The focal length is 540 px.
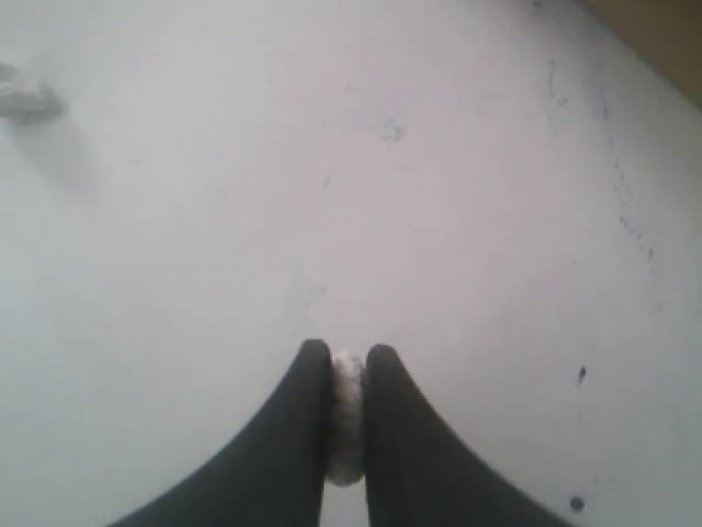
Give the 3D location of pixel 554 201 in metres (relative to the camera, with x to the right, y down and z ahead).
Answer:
(0.064, -0.012, 0.169)

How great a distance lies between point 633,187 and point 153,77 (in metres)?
0.158

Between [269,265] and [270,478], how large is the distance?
0.383 feet

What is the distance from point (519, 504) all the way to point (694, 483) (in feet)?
0.461

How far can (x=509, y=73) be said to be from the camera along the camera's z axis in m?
0.169

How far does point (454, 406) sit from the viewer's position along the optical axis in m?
0.176

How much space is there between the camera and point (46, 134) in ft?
0.618

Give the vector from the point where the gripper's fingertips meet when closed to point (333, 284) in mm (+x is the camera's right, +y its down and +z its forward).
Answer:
(-5, -17, 59)

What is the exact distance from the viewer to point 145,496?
190 millimetres

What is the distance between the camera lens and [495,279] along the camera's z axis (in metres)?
0.173

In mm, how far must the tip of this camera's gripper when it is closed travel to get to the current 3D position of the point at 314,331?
62

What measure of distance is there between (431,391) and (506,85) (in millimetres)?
100

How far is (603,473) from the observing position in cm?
17.1

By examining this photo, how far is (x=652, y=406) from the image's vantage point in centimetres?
16.8

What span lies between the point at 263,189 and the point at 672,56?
0.403ft

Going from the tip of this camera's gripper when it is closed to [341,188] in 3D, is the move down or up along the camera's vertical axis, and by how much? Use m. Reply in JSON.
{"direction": "up", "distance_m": 0.049}

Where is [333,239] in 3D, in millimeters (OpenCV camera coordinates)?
(-5, 0, 178)

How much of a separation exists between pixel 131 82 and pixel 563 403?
176 millimetres

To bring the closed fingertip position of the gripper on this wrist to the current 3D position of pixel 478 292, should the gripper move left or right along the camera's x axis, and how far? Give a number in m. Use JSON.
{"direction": "right", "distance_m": 0.042}

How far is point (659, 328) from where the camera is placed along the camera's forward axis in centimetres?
16.7

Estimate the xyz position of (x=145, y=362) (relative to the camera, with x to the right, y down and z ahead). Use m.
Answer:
(-0.071, 0.042, 0.189)

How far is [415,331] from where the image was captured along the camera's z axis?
0.177 metres
